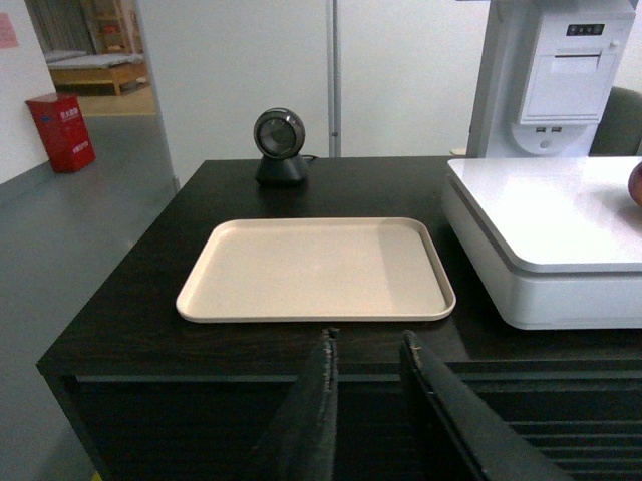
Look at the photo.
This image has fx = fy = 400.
> Should the hand be moved left or right to match up with the beige tray at <316, 269>?
left
> How far should the end effector advance along its axis to be level with the beige tray at <316, 269>?
approx. 13.7 inches
